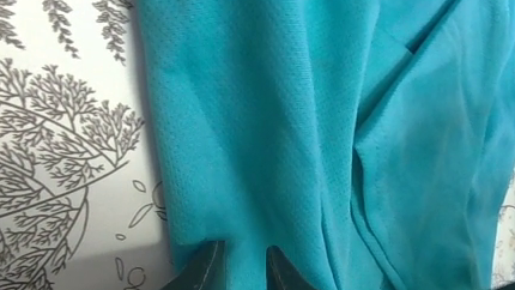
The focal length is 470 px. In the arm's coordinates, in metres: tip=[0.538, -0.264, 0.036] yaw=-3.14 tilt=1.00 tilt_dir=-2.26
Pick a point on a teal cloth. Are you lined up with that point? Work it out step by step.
Teal cloth: pixel (332, 55)
Going straight down, the gripper lands at: (232, 251)
Error right in the picture ~ 0.037 m
Error up in the picture ~ 0.064 m
Picture right, in the arm's axes = (cos(yaw), sin(yaw)) = (cos(-3.14), sin(-3.14)) = (-1.000, -0.002)
Picture up, in the arm's axes = (-sin(yaw), cos(yaw)) = (0.002, -1.000)
Move = error right * picture right + error up * picture up = 0.037 * (-1.000, -0.002) + 0.064 * (0.002, -1.000) = (-0.037, -0.064) m
Target = tip + move = (0.538, -0.264) + (-0.037, -0.064) = (0.501, -0.328) m
Length of the move = sqrt((-0.037)**2 + (-0.064)**2) = 0.074 m
Lined up (within 0.02 m)? 0.074 >= 0.02, so no
